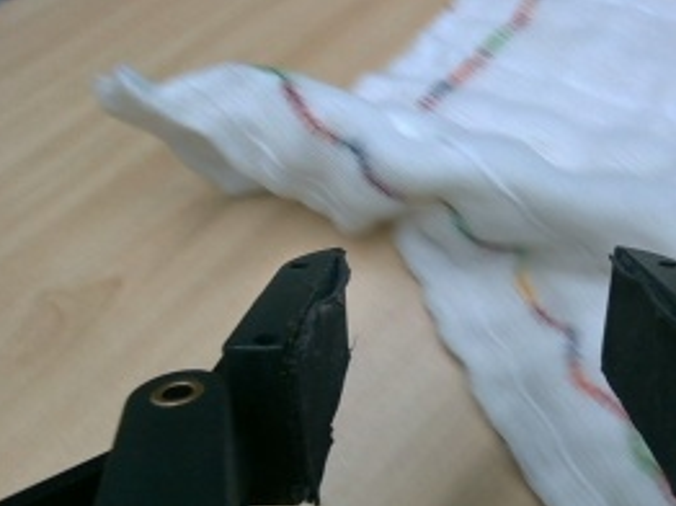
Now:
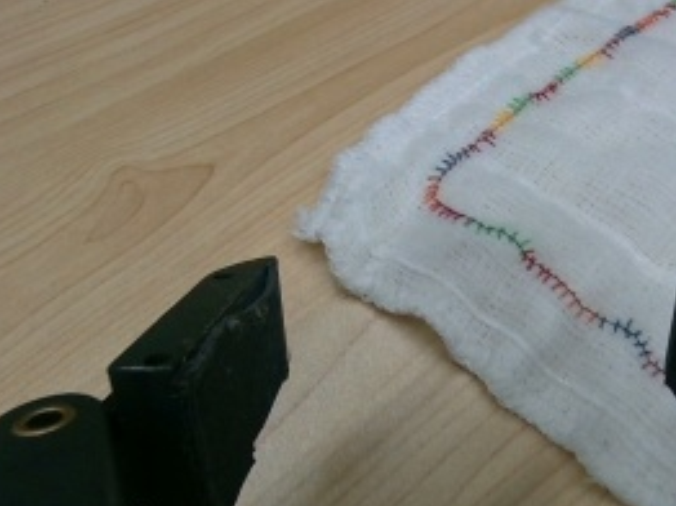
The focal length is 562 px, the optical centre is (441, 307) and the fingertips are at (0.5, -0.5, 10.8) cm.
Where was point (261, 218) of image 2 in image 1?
[161, 322]
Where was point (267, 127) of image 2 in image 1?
[163, 236]
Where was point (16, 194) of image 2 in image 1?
out of view
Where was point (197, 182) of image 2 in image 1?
[107, 296]
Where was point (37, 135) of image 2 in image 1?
out of view
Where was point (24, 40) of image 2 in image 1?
out of view
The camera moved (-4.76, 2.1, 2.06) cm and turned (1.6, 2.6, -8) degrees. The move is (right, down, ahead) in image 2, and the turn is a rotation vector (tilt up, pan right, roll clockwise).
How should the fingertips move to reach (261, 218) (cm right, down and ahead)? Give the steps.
In image 1: (161, 322)
Lens distortion: small
Corrected for the turn = (161, 322) rotated by (-1.6, -2.6, 8) degrees = (128, 296)
Parallax in x = 128 - 261 = -133 px
Pixels from centre = 128 - 441 = -313 px
Depth = (focal length * move right - pixels from centre * move ahead) / parallax = (562 * (-4.76) - (-313) * 2.06) / (-133) = (-2675.12 - (-644.78)) / (-133) = -2030.34 / (-133) = 15.3 cm
Right of the camera = (x - centre x) * depth / focal length = (261 - 441) * 15.3 / 562 = -4.9 cm
Down from the camera = (y - centre y) * depth / focal length = (218 - 307) * 15.3 / 562 = -2.4 cm
Offset = (right, down, depth) - fingertips = (-4.9, -2.4, 15.3) - (0.5, -0.5, 10.8) = (-5.4, -1.9, 4.5) cm
Would closing now pinch that exact spot? no
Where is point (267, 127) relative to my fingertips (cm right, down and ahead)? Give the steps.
In image 1: (163, 236)
Lens distortion: small
Corrected for the turn = (163, 236) rotated by (-1.6, -2.6, 8) degrees = (144, 210)
Parallax in x = 144 - 267 = -123 px
Pixels from centre = 144 - 441 = -297 px
Depth = (focal length * move right - pixels from centre * move ahead) / parallax = (562 * (-4.76) - (-297) * 2.06) / (-123) = (-2675.12 - (-611.82)) / (-123) = -2063.3 / (-123) = 16.8 cm
Right of the camera = (x - centre x) * depth / focal length = (267 - 441) * 16.8 / 562 = -5.2 cm
Down from the camera = (y - centre y) * depth / focal length = (127 - 307) * 16.8 / 562 = -5.4 cm
Offset = (right, down, depth) - fingertips = (-5.2, -5.4, 16.8) - (0.5, -0.5, 10.8) = (-5.7, -4.9, 6.0) cm
Would closing now pinch that exact spot? no
